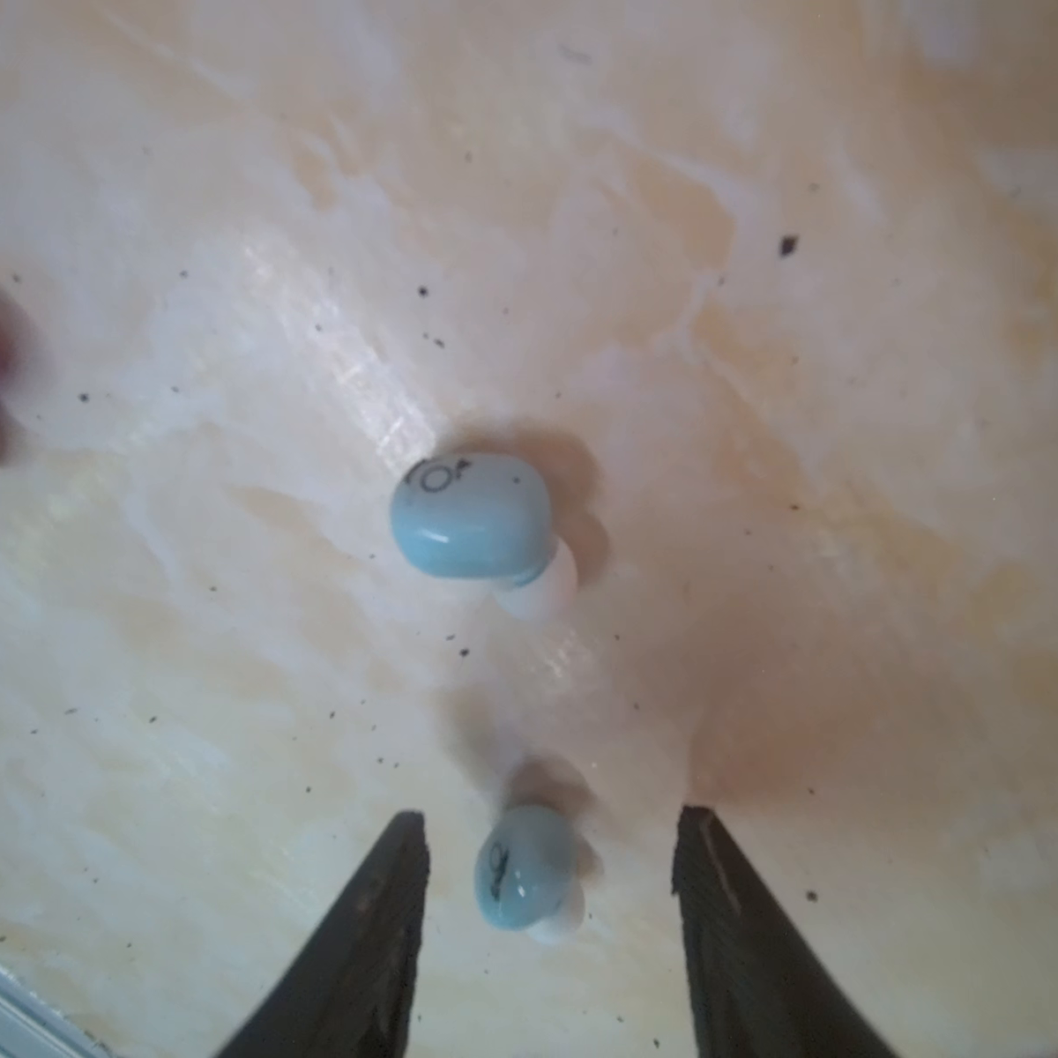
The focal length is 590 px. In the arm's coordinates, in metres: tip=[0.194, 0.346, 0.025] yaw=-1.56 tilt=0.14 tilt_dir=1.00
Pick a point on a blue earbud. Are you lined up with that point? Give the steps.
Blue earbud: at (523, 871)
Where the gripper would land: (558, 781)
Offset right in the picture ≈ -0.005 m
Offset up in the picture ≈ -0.009 m
Picture right, in the arm's axes = (cos(yaw), sin(yaw)) = (cos(-1.56), sin(-1.56)) = (0.011, -1.000)
Picture up, in the arm's axes = (-sin(yaw), cos(yaw)) = (1.000, 0.011)
Move = offset right · picture right + offset up · picture up = -0.005 · (0.011, -1.000) + (-0.009) · (1.000, 0.011) = (-0.009, 0.005) m
New position = tip + move = (0.194, 0.346) + (-0.009, 0.005) = (0.185, 0.351) m
Length of the move = √((-0.009)² + 0.005²) = 0.010 m
Lined up (within 0.02 m)? 0.010 < 0.02, so yes
